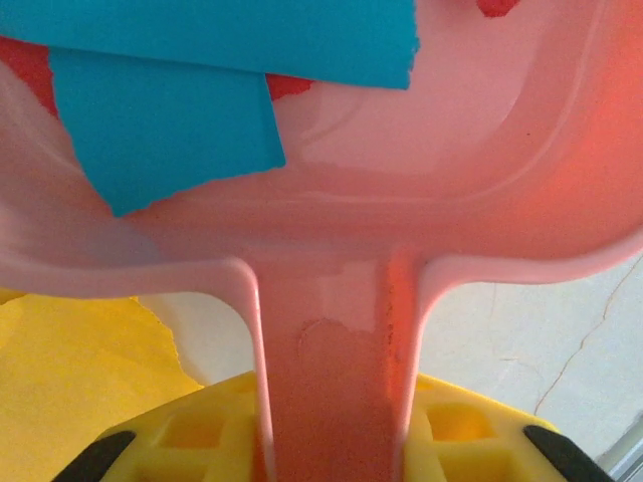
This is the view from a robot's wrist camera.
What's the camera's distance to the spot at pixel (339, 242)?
Roughly 6.6cm.

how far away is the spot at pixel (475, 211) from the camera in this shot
Roughly 8.6cm.

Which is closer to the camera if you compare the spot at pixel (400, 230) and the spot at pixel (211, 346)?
The spot at pixel (400, 230).

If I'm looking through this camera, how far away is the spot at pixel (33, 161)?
Roughly 7.6cm.

